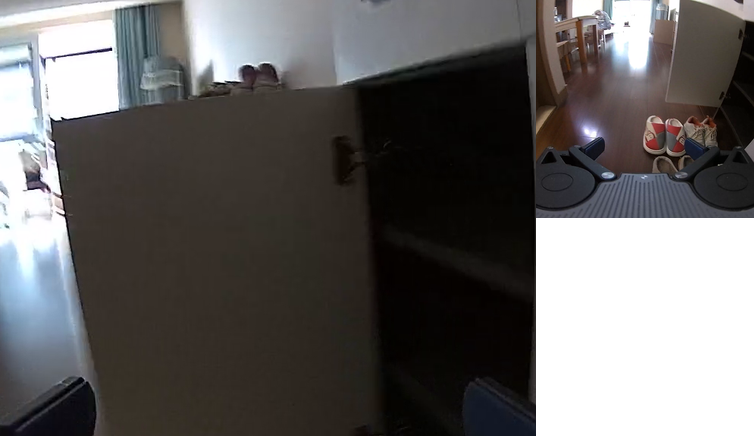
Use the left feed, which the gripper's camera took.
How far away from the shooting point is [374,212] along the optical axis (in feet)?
2.222

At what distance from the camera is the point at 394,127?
2.144 ft

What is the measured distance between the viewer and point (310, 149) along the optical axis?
2.123 feet

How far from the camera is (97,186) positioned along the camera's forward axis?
2.044ft

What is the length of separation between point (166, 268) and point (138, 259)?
0.033m

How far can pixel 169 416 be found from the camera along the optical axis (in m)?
0.675

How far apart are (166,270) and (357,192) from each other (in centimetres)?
24.1

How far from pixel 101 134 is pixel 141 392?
1.033 feet

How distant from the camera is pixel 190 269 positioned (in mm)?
648

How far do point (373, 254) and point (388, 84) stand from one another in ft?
0.673

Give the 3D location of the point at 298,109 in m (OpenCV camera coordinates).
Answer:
(0.035, -0.125, 0.639)

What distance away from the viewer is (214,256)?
0.649 m

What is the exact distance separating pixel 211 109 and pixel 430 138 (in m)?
0.260

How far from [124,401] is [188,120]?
0.352 meters

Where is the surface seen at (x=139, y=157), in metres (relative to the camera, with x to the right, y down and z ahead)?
(-0.145, -0.069, 0.623)

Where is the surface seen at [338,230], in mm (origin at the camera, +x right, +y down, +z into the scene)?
(83, 14, 665)

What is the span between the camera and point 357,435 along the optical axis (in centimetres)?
72.0

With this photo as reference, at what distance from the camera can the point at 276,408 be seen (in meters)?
0.694
